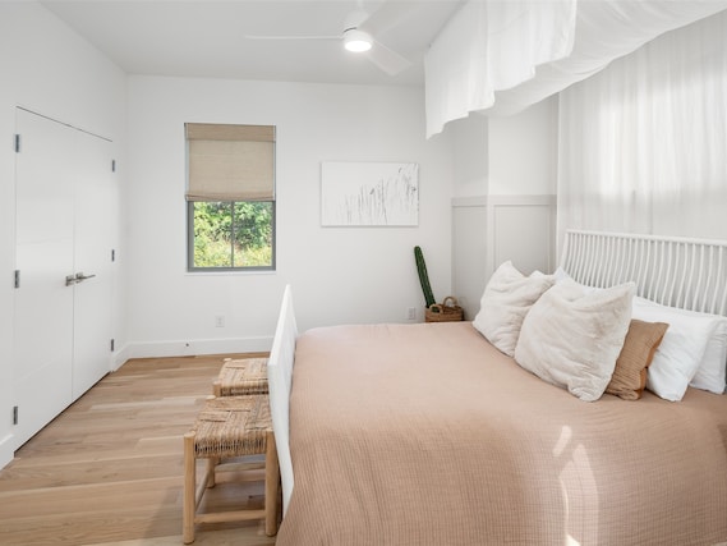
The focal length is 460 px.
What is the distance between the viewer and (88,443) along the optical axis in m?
2.68

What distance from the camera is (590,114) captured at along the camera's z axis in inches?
120

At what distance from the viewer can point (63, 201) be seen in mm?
3070

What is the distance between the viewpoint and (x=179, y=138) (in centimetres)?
429

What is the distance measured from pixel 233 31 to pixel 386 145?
1805 mm

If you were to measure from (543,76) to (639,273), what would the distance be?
121cm

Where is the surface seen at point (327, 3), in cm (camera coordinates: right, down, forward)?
(-22, -168, 288)

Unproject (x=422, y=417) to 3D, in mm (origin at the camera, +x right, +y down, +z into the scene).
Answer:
(209, 514, 1649)

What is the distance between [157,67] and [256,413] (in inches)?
133

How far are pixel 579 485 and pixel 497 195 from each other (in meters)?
2.63

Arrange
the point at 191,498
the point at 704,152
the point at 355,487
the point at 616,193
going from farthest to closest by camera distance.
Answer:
1. the point at 616,193
2. the point at 704,152
3. the point at 191,498
4. the point at 355,487

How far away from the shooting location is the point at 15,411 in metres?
2.56

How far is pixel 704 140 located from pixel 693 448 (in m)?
1.44

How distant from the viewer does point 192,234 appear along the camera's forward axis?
444 cm

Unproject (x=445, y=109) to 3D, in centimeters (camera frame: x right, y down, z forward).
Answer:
(52, -105, 296)

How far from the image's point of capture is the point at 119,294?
4.07m

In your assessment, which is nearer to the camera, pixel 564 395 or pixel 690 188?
pixel 564 395

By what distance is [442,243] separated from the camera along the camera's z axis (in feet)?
15.5

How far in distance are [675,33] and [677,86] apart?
263 mm

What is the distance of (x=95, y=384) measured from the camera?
11.9ft

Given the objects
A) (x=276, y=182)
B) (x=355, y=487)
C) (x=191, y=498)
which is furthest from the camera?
(x=276, y=182)

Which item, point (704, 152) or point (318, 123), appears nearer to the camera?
point (704, 152)
